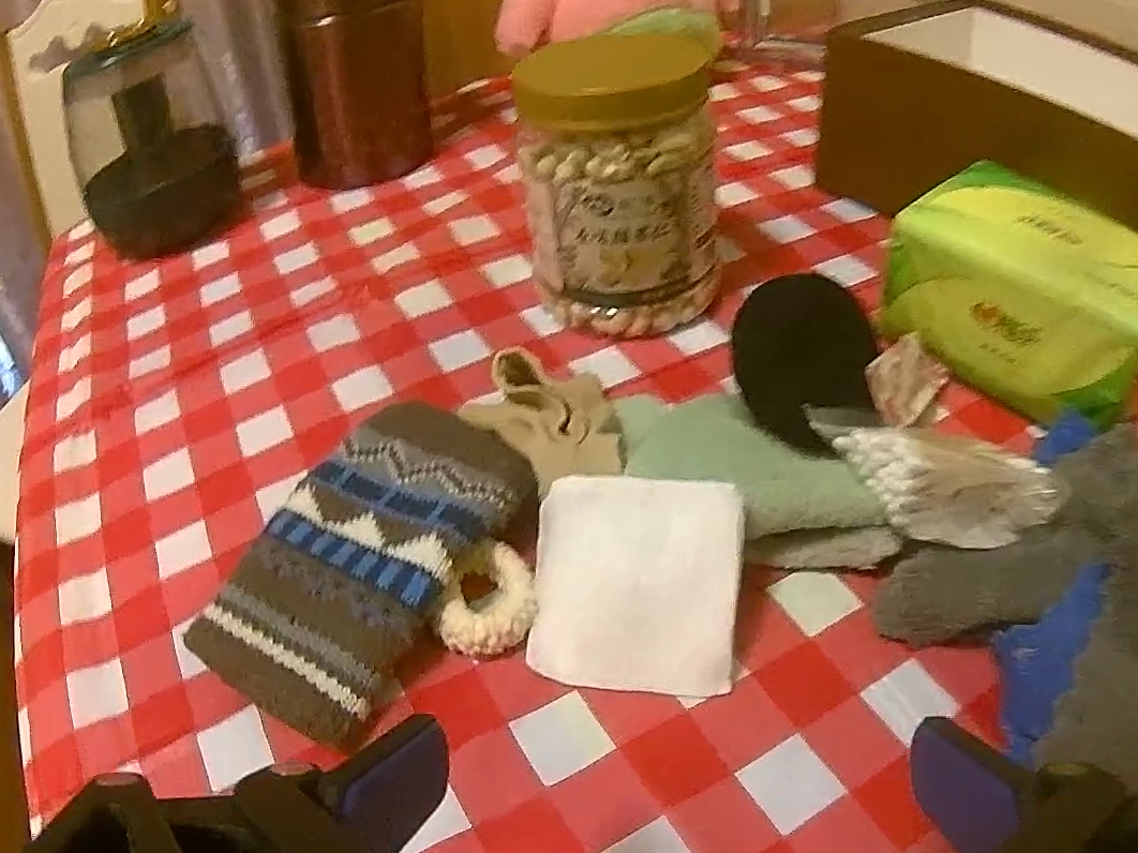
Q1. Judging by the image, how wide do you think the white cloth is?
A1. 7.3 cm.

Q2. Tell me the distance between the white cloth at (638, 566) and the patterned knit sock at (323, 604).
A2. 11.5 cm.

